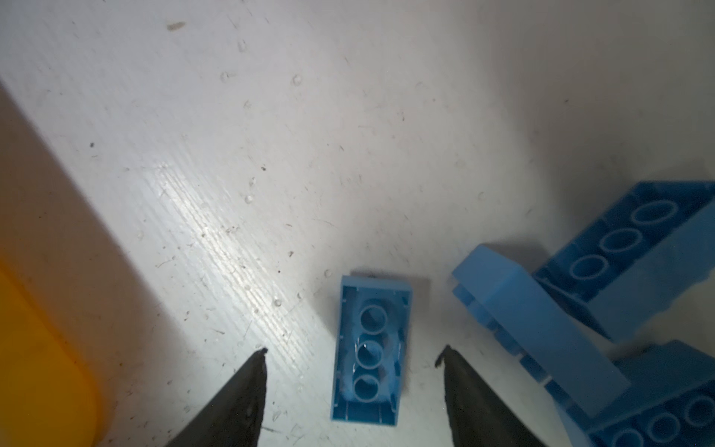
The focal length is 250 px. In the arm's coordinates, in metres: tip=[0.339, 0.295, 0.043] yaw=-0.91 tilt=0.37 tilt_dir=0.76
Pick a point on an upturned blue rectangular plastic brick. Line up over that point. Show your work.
Upturned blue rectangular plastic brick: pixel (369, 348)
Spot straight below the gripper: (355, 331)
Error right in the picture ≈ 0.006 m
Error up in the picture ≈ -0.009 m
Picture right, in the arm's axes = (cos(yaw), sin(yaw)) = (cos(-0.91), sin(-0.91)) = (0.614, -0.790)
Picture up, in the arm's axes = (-sin(yaw), cos(yaw)) = (0.790, 0.614)
Move = error right × picture right + error up × picture up = 0.006 × (0.614, -0.790) + (-0.009) × (0.790, 0.614) = (-0.003, -0.010) m
Goal = tip + move = (0.339, 0.295) + (-0.003, -0.010) = (0.336, 0.285) m
Distance to move = √((-0.003)² + (-0.010)²) = 0.010 m
Already lined up (within 0.02 m)? 0.010 < 0.02, so yes
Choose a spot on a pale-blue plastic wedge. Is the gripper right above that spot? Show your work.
Pale-blue plastic wedge: pixel (542, 329)
Spot straight below the gripper: (355, 331)
Error right in the picture ≈ 0.068 m
Error up in the picture ≈ 0.013 m
Picture right, in the arm's axes = (cos(yaw), sin(yaw)) = (cos(-0.91), sin(-0.91)) = (0.614, -0.790)
Picture up, in the arm's axes = (-sin(yaw), cos(yaw)) = (0.790, 0.614)
Move = error right × picture right + error up × picture up = 0.068 × (0.614, -0.790) + 0.013 × (0.790, 0.614) = (0.052, -0.046) m
Goal = tip + move = (0.339, 0.295) + (0.052, -0.046) = (0.391, 0.249) m
Distance to move = √(0.052² + (-0.046)²) = 0.069 m
Lined up (within 0.02 m)? 0.069 ≥ 0.02, so no
